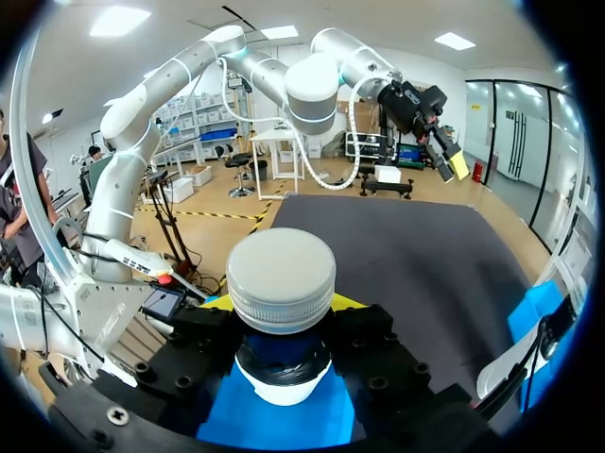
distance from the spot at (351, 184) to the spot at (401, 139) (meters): 1.9
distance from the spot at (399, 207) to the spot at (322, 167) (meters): 2.8
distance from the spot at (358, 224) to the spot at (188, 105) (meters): 4.5
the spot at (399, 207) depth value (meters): 0.5
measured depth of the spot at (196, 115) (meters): 3.4
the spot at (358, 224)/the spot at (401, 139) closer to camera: spot at (358, 224)
